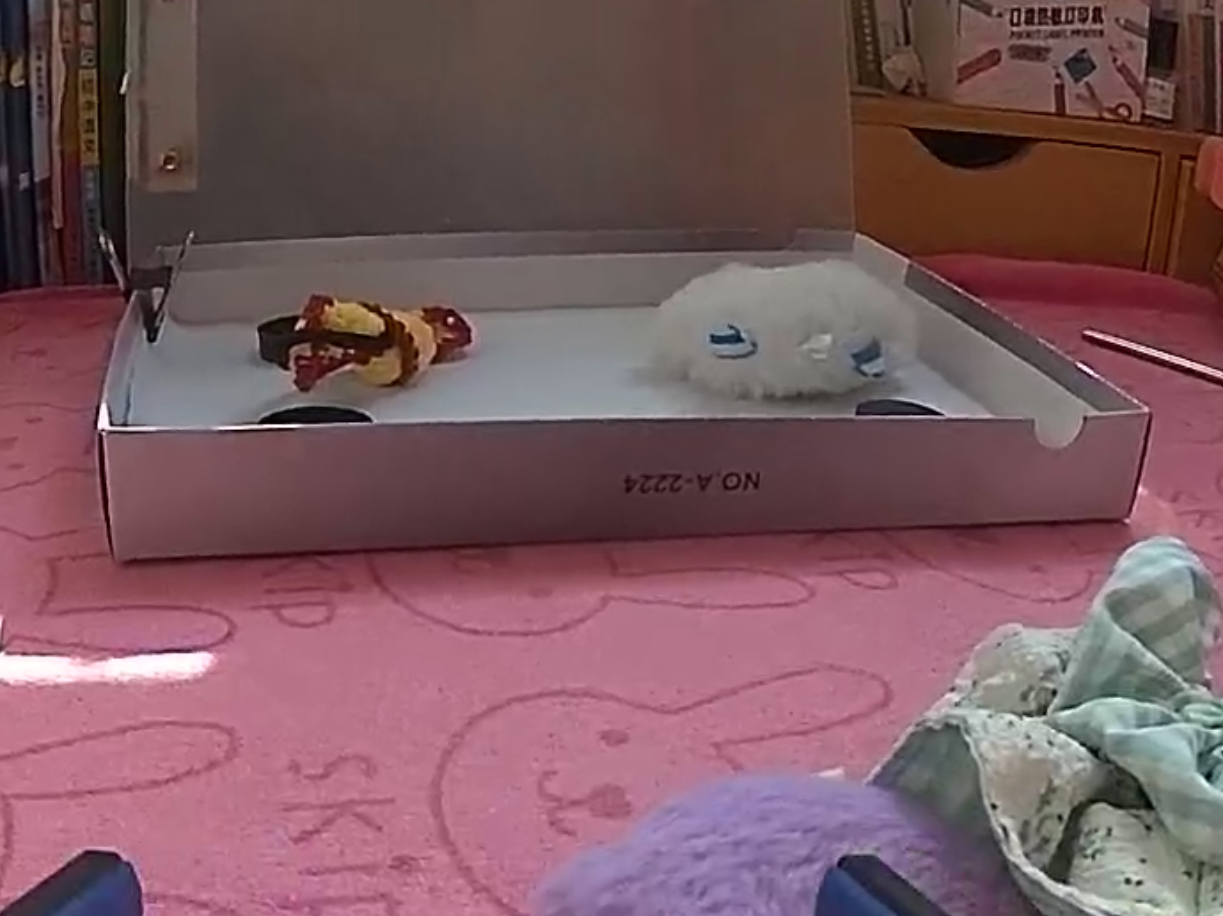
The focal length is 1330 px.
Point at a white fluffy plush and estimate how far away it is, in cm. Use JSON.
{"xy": [813, 329], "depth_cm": 42.9}
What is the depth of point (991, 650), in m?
0.242
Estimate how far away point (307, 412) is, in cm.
39.8
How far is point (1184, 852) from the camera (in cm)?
16.6
